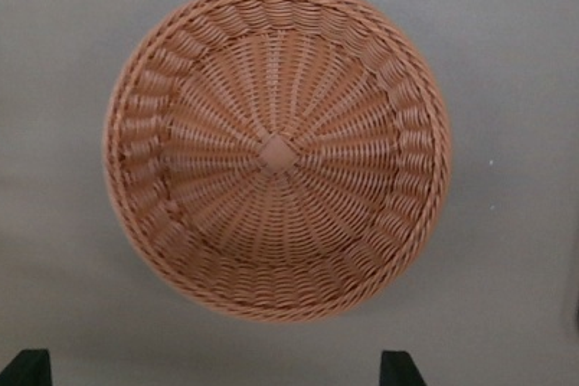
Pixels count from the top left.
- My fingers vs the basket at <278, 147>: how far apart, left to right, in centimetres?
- 2.9 centimetres right
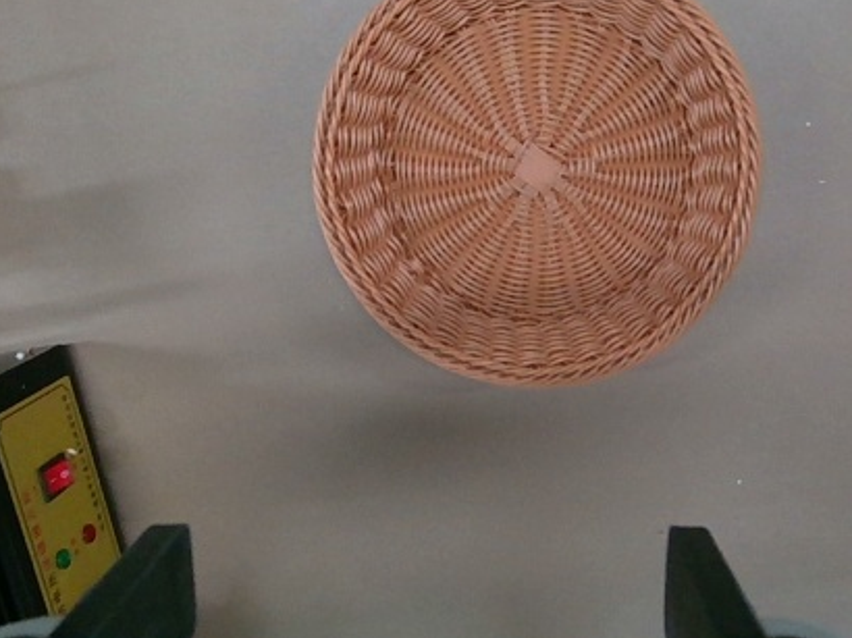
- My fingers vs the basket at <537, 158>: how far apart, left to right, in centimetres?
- 4.3 centimetres right
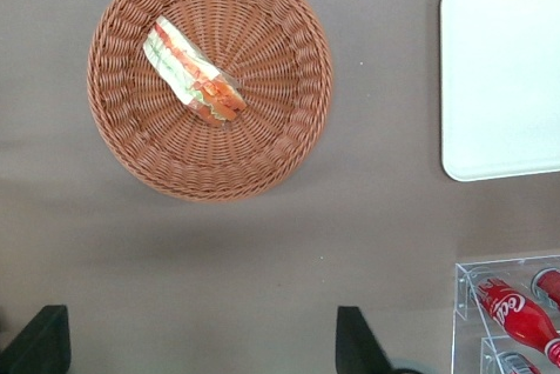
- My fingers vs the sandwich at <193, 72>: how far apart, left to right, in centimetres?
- 3.6 centimetres left
